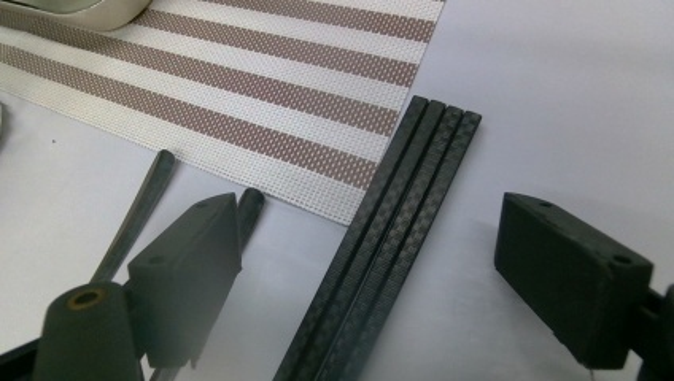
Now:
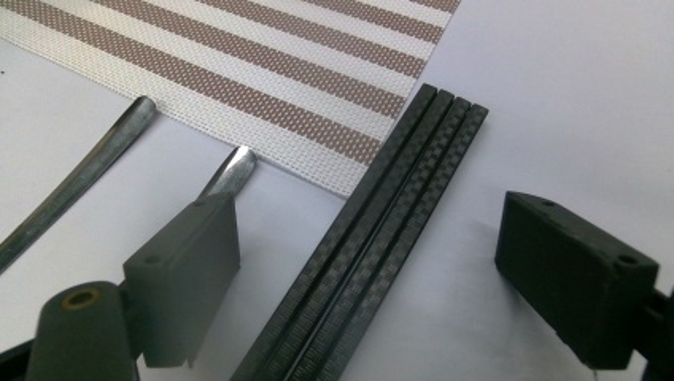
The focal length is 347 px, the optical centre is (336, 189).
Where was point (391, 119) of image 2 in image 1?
[386, 137]
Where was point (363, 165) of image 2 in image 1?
[361, 190]
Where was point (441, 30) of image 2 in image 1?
[432, 25]
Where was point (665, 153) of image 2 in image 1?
out of view
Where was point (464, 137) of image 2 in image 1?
[457, 149]
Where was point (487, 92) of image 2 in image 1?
[482, 91]
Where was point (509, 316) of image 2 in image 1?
[505, 326]
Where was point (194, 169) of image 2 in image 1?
hidden
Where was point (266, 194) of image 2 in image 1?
[278, 228]
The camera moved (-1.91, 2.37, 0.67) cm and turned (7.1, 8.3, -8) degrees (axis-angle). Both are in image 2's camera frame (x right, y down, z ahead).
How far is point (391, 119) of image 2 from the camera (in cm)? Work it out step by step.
Same point in image 1: (386, 137)
Lens distortion: small
Corrected for the turn = (386, 137) rotated by (-7.1, -8.3, 8) degrees = (339, 184)
Shift in y = 184 - 119 = 65 px
Pixels from centre = 184 - 189 = -5 px
Depth = (focal length * move down - pixels from centre * move ahead) / shift = (347 * 2.37 - (-5) * 0.67) / 65 = (822.39 - (-3.35)) / 65 = 825.74 / 65 = 12.7 cm
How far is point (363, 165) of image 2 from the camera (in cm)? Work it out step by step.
Same point in image 1: (361, 190)
Lens distortion: small
Corrected for the turn = (361, 190) rotated by (-7.1, -8.3, 8) degrees = (307, 233)
Shift in y = 233 - 165 = 68 px
Pixels from centre = 233 - 189 = 44 px
Depth = (focal length * move down - pixels from centre * move ahead) / shift = (347 * 2.37 - 44 * 0.67) / 68 = (822.39 - 29.48) / 68 = 792.91 / 68 = 11.7 cm
